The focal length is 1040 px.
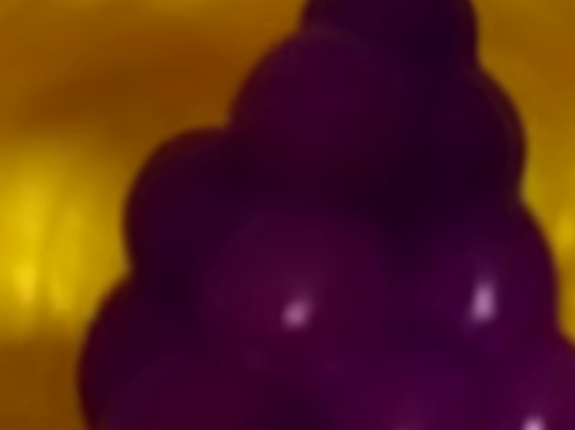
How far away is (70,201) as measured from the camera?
23.0 cm

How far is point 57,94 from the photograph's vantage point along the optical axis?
0.21m

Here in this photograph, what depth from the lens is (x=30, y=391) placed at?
224mm

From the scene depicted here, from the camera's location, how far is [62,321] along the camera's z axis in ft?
0.75

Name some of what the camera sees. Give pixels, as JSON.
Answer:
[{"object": "grapes", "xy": [335, 385]}]

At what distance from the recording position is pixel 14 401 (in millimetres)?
221

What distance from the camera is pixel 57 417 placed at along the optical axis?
8.90 inches
